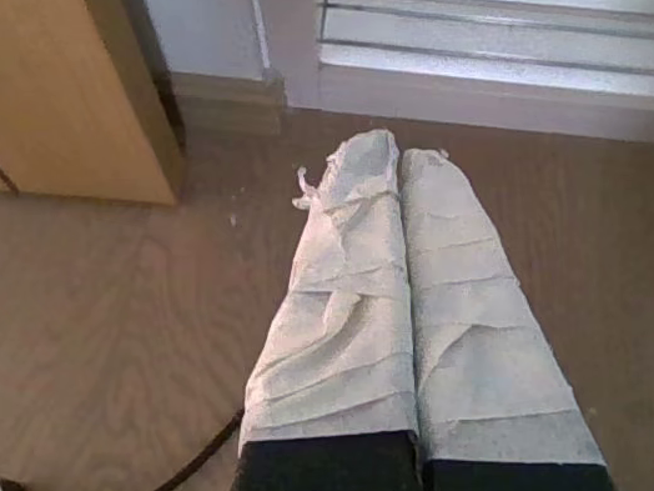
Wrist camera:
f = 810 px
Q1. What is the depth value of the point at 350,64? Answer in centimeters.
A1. 74.8 cm

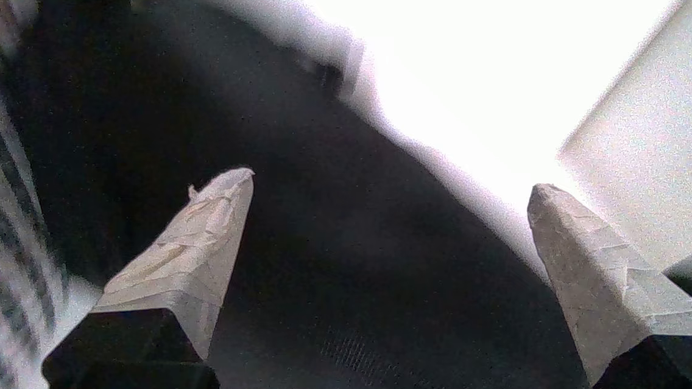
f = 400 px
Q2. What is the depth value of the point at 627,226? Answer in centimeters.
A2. 55.9 cm

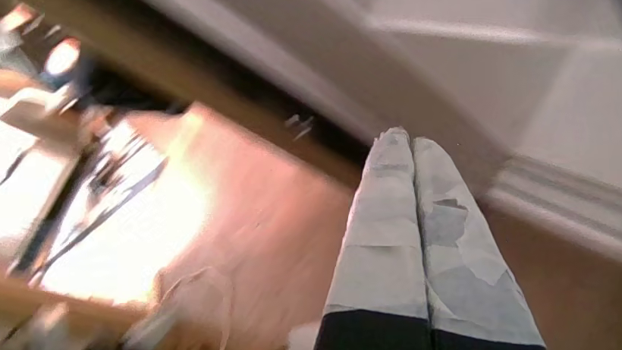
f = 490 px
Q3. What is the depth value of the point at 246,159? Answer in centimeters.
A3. 198.8 cm

